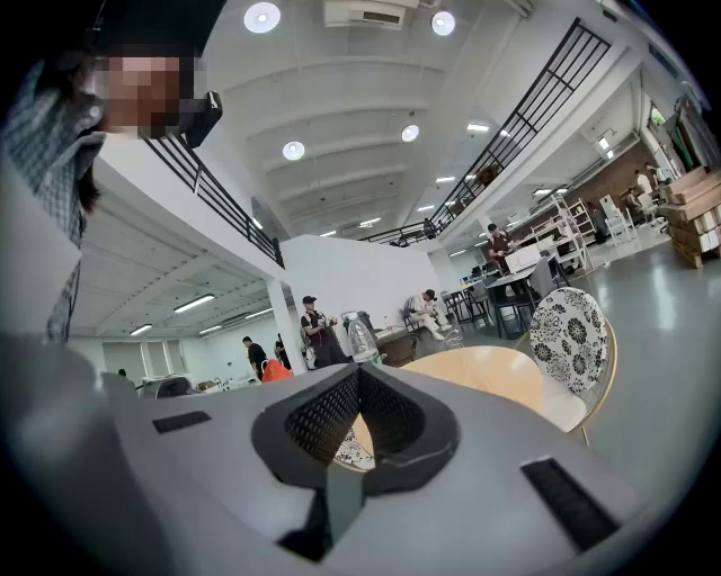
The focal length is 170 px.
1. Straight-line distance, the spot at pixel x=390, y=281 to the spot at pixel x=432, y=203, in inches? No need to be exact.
163 in
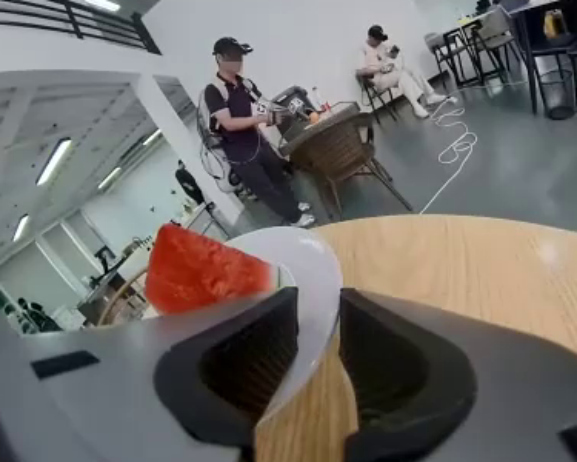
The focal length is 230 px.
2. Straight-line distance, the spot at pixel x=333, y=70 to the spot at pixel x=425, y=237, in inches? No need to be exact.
122 in
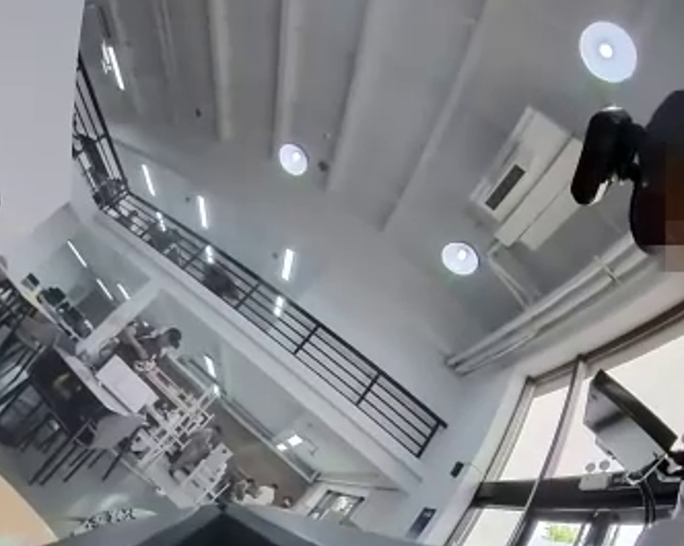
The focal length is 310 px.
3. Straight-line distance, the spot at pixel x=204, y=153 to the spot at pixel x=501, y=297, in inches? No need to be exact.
228 in
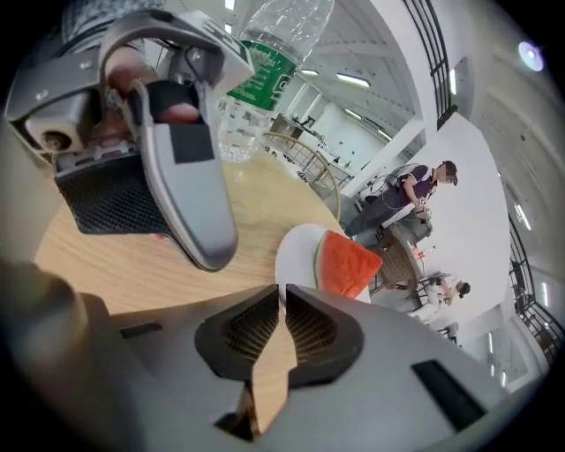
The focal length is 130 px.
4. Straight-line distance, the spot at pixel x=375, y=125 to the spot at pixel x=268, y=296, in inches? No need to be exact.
230 in
